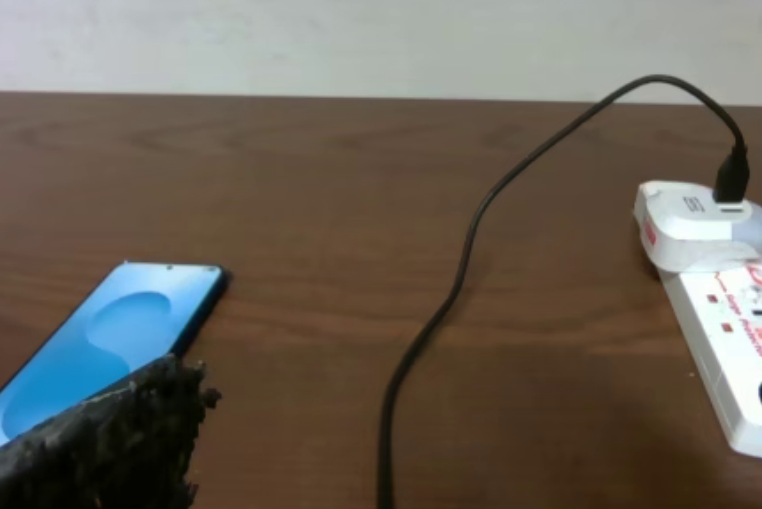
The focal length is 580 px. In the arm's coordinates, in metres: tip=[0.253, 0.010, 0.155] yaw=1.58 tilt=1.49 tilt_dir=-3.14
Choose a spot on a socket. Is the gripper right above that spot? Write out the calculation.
Socket: at (738, 337)
Where the gripper would land: below the image
Error right in the image ≈ 0.141 m
Error up in the image ≈ 0.156 m
Image right, in the arm's axes = (cos(yaw), sin(yaw)) = (cos(1.58), sin(1.58)) = (-0.009, 1.000)
Image up, in the arm's axes = (-sin(yaw), cos(yaw)) = (-1.000, -0.009)
Move = error right × image right + error up × image up = 0.141 × (-0.009, 1.000) + 0.156 × (-1.000, -0.009) = (-0.157, 0.140) m
New position = tip + move = (0.253, 0.010) + (-0.157, 0.140) = (0.096, 0.150) m
Length of the move = √((-0.157)² + 0.140²) = 0.210 m
Lined up (within 0.02 m)? 0.210 ≥ 0.02, so no
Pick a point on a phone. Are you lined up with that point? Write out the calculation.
Phone: at (101, 353)
Where the gripper would land: below the image
Error right in the image ≈ -0.196 m
Error up in the image ≈ 0.158 m
Image right, in the arm's axes = (cos(yaw), sin(yaw)) = (cos(1.58), sin(1.58)) = (-0.009, 1.000)
Image up, in the arm's axes = (-sin(yaw), cos(yaw)) = (-1.000, -0.009)
Move = error right × image right + error up × image up = -0.196 × (-0.009, 1.000) + 0.158 × (-1.000, -0.009) = (-0.156, -0.197) m
New position = tip + move = (0.253, 0.010) + (-0.156, -0.197) = (0.097, -0.187) m
Length of the move = √((-0.156)² + (-0.197)²) = 0.251 m
Lined up (within 0.02 m)? 0.251 ≥ 0.02, so no
